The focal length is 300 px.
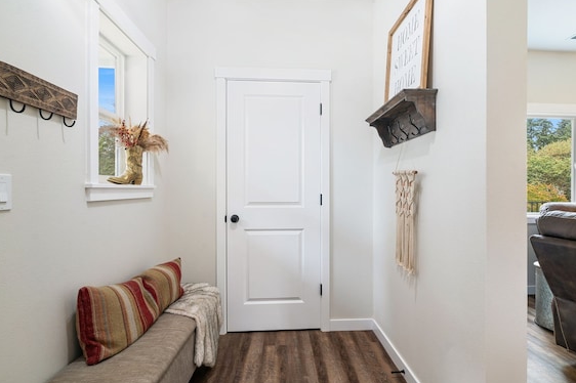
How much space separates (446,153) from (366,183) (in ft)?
3.84

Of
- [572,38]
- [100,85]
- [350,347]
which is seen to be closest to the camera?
[100,85]

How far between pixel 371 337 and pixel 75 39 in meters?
2.70

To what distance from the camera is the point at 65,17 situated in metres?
1.34

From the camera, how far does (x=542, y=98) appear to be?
11.3 ft

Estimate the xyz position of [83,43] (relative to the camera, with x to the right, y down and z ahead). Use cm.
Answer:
(-97, -70, 147)

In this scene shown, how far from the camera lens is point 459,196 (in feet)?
4.28

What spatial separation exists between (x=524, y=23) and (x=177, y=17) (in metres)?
2.43

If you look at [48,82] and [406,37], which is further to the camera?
[406,37]

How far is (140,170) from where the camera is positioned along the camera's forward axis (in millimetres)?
1950

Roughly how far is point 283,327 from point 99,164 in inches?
72.1

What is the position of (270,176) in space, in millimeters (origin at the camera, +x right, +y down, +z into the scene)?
(-145, -126, 2530)

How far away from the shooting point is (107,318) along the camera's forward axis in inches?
54.0

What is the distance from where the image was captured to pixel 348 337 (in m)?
2.44

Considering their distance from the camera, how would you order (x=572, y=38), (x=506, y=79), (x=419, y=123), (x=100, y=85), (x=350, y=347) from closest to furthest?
(x=506, y=79)
(x=419, y=123)
(x=100, y=85)
(x=350, y=347)
(x=572, y=38)

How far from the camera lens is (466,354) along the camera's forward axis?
4.13 ft

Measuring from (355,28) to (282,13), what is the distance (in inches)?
25.0

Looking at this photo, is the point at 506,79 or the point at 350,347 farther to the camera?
the point at 350,347

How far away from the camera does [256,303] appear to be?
254 cm

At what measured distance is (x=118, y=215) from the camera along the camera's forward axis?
5.78 ft

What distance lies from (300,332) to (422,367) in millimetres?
1084

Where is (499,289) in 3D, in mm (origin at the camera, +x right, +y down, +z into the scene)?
(824, 380, 1135)

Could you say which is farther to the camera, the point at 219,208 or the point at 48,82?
the point at 219,208
